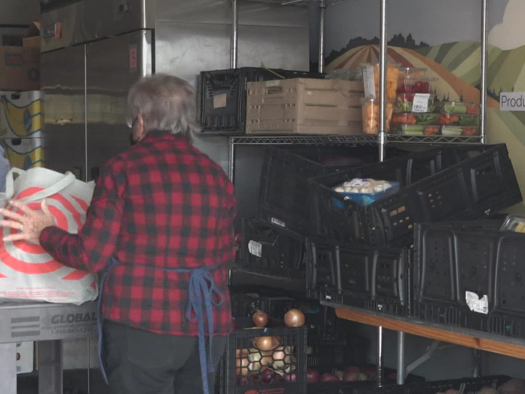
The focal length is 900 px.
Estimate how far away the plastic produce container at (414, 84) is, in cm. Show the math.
Edge pixels: (397, 86), (431, 85)
Physical size: about 14.9 cm
Size in the image = sqrt((431 - 397)^2 + (86 - 85)^2) = 34 px
Depth = focal length * physical size / size in the image = 900 * 14.9 / 34 = 394.4 cm
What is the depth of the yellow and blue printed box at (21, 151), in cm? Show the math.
Edge pixels: (0, 143), (42, 143)
Physical size: about 28.2 cm
Size in the image = 42 - 0 = 42 px
Depth = focal length * physical size / size in the image = 900 * 28.2 / 42 = 604.3 cm
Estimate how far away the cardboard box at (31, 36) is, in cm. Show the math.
Edge pixels: (35, 21), (35, 47)
Physical size: about 18.5 cm
Size in the image = 47 - 21 = 26 px
Depth = focal length * physical size / size in the image = 900 * 18.5 / 26 = 640.4 cm
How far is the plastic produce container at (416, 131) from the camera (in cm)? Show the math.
Edge pixels: (393, 130), (439, 130)
Physical size: about 20.2 cm
Size in the image = 439 - 393 = 46 px
Depth = focal length * physical size / size in the image = 900 * 20.2 / 46 = 395.2 cm
